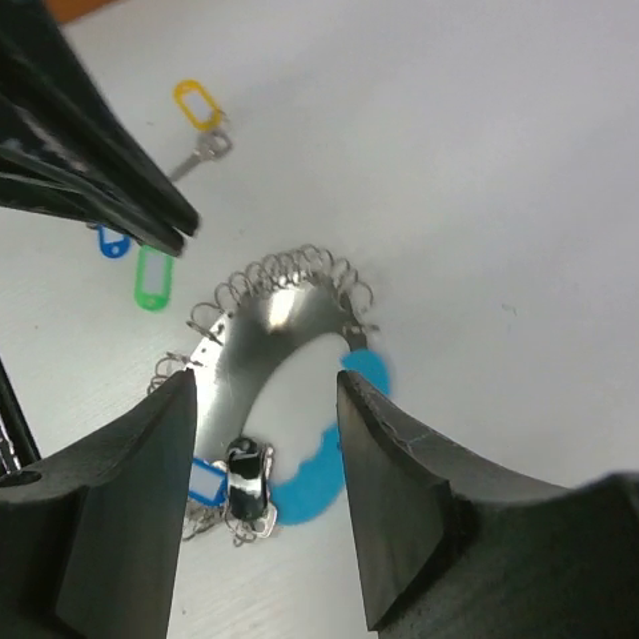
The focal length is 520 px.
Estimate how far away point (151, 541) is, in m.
0.09
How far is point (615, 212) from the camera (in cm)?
31.6
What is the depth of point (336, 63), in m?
0.37
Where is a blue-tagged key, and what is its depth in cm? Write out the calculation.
Location: (115, 245)
Edge pixels: (98, 238), (128, 251)
Span in pixels = sqrt((128 - 98)^2 + (251 - 238)^2) = 33 px
Real span: about 2.4 cm
Distance from the camera = focal length * real span / span in pixels = 520 * 2.4 / 33 = 37.8 cm
